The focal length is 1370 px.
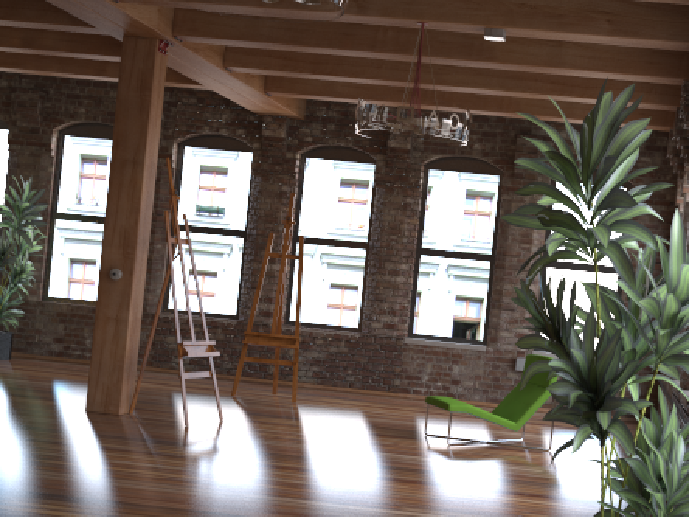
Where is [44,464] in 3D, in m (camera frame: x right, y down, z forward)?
(-1.78, 1.24, 8.46)

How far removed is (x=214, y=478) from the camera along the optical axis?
27.7 feet

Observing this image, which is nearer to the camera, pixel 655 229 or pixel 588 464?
pixel 588 464

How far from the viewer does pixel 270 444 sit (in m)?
10.4

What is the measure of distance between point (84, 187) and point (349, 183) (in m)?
3.20

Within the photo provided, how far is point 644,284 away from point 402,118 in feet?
13.8

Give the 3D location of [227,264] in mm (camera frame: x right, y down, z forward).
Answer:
(-1364, 77, 16522)

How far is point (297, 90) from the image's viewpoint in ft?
46.9

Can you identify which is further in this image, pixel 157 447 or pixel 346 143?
pixel 346 143

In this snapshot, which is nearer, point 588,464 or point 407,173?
point 588,464

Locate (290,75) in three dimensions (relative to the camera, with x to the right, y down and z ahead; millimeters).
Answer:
(-485, -1700, 12989)

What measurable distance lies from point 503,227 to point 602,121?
10.9 metres

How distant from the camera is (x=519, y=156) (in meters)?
15.5

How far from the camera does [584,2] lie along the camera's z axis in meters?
9.39

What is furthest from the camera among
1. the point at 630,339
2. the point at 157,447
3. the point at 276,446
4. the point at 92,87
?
the point at 92,87

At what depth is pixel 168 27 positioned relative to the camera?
11.4m

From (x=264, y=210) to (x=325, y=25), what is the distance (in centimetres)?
527

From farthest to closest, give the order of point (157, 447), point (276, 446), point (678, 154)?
point (678, 154), point (276, 446), point (157, 447)

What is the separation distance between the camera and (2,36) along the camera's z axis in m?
13.4

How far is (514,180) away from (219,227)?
356 cm

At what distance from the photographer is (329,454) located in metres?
10.1

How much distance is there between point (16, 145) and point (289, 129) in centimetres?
329

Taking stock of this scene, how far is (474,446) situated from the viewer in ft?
37.5
